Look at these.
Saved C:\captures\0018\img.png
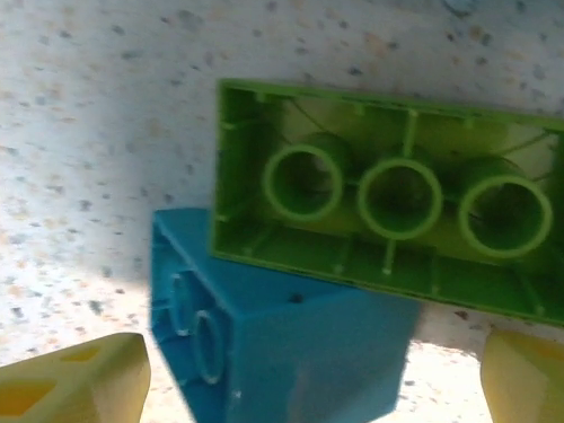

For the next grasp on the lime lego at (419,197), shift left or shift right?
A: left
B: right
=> B: right
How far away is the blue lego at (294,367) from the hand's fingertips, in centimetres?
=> 2.1 cm
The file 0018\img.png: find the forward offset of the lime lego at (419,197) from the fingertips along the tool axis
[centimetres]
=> 0.7 cm
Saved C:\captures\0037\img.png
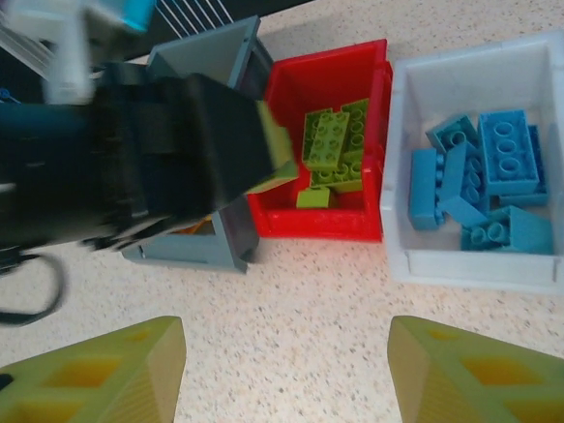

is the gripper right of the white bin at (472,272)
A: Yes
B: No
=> B: No
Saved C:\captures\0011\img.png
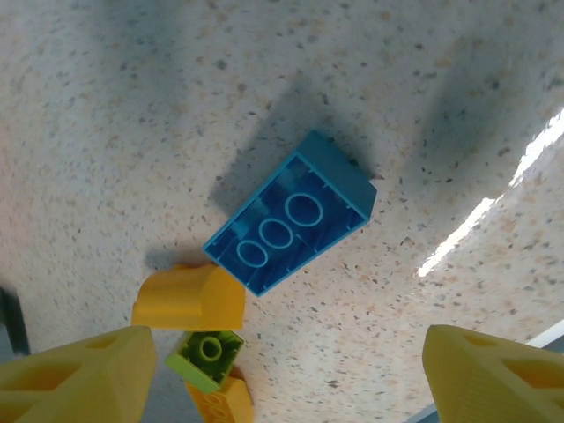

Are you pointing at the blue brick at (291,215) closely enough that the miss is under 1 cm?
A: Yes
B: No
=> B: No
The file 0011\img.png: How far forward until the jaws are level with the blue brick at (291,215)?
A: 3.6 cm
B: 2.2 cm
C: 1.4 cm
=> A: 3.6 cm
